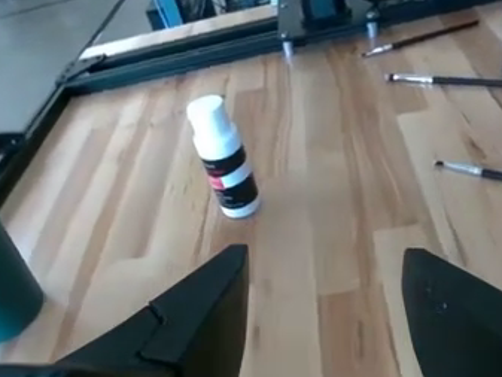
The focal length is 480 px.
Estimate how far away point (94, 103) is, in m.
0.64
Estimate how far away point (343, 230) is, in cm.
36.0
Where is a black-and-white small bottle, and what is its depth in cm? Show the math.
Position in the image: (225, 158)
Endpoints: (202, 97), (244, 217)
Size in the image = sqrt((244 - 202)**2 + (217 - 97)**2) = 127 px
Real size ~ 10.2 cm
Distance = focal length * real size / size in the image = 480 * 10.2 / 127 = 38.6 cm
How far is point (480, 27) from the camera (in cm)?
54.7
